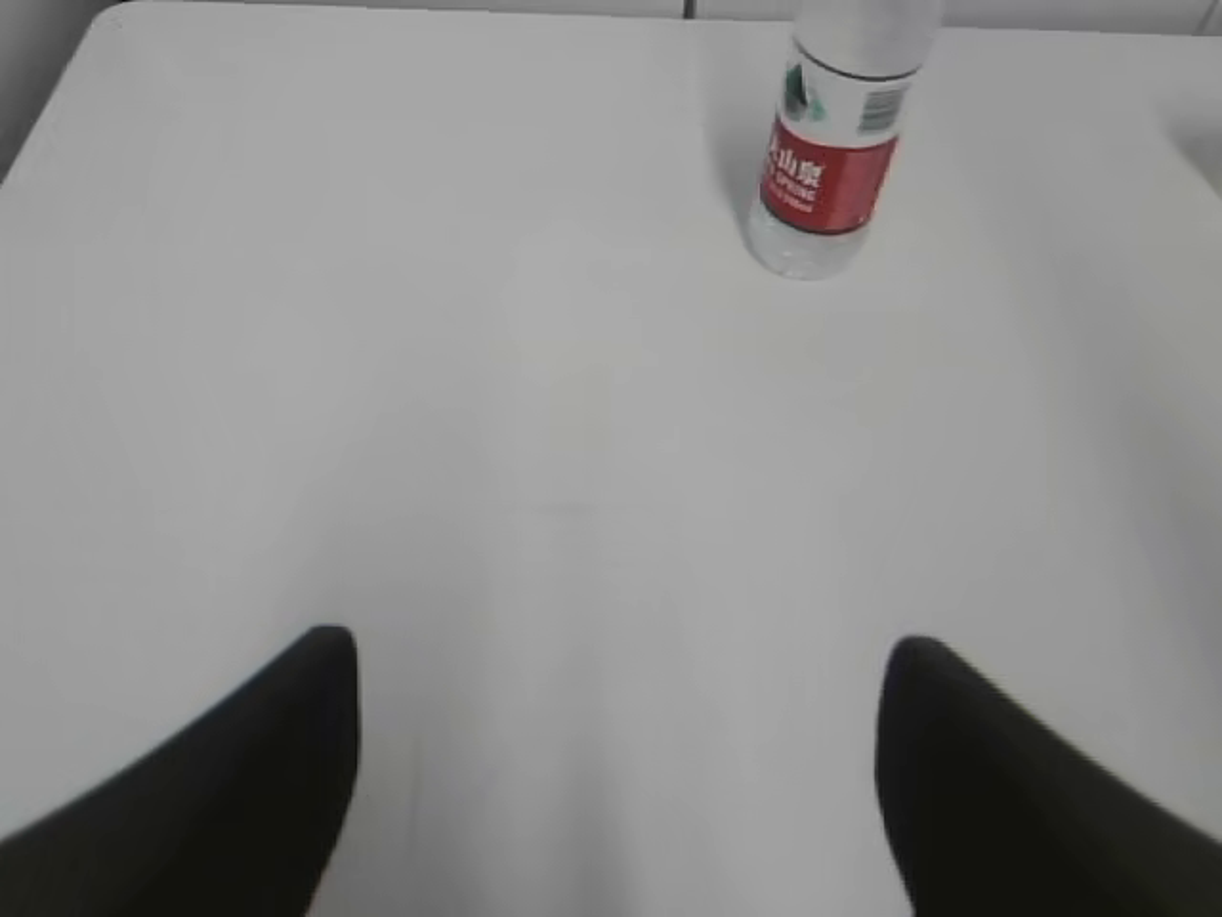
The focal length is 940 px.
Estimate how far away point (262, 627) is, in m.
0.354
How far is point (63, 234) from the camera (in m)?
0.486
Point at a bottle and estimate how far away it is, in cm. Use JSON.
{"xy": [860, 52], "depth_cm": 40.4}
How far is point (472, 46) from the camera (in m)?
0.626
